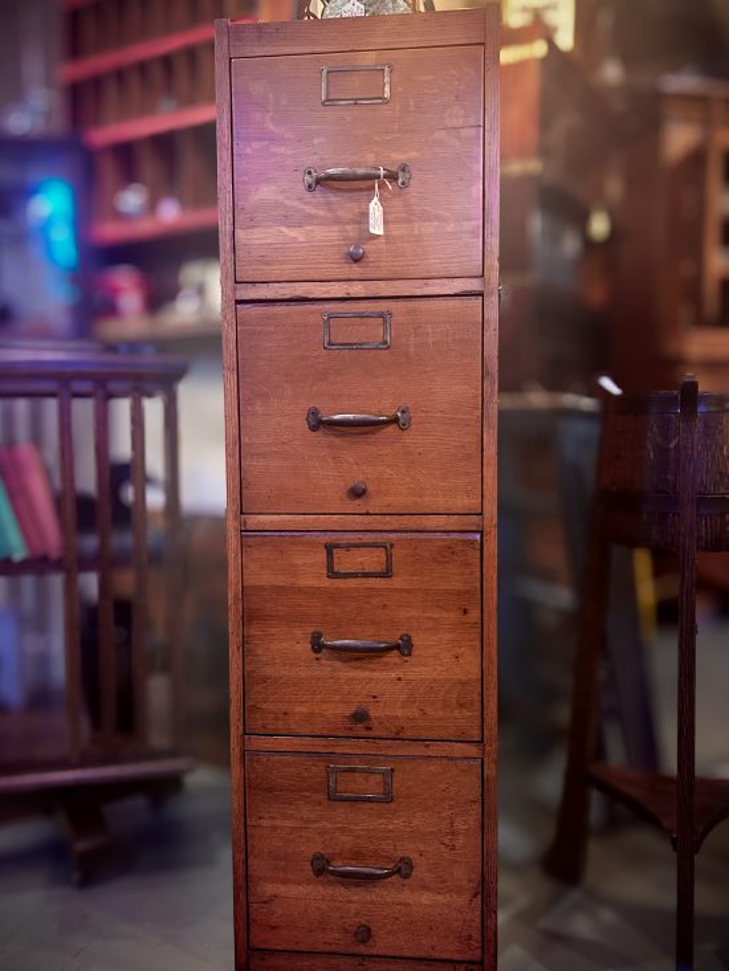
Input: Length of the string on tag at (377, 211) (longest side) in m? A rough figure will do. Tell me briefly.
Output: Around 0.1 m, longest side.
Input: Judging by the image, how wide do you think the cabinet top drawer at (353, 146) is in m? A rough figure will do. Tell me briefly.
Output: Looks like 0.3 m.
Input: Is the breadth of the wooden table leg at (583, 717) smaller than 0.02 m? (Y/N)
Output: N
